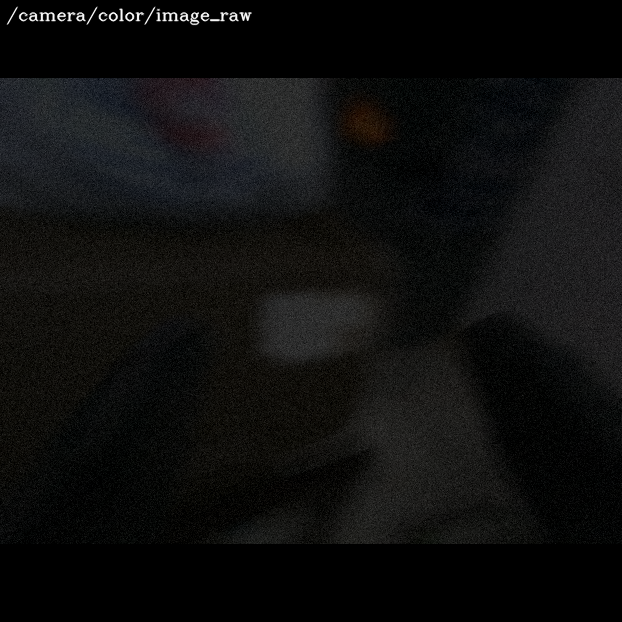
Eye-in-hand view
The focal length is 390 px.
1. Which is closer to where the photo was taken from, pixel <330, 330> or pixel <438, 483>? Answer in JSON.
{"estimate": "pixel <330, 330>"}
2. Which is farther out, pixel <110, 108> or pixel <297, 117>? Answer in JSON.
{"estimate": "pixel <297, 117>"}
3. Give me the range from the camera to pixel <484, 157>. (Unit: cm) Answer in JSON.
{"estimate_cm": 97.7}
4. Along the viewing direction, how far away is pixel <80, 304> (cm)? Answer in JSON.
{"estimate_cm": 24.0}
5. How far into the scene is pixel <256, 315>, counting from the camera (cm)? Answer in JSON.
{"estimate_cm": 29.0}
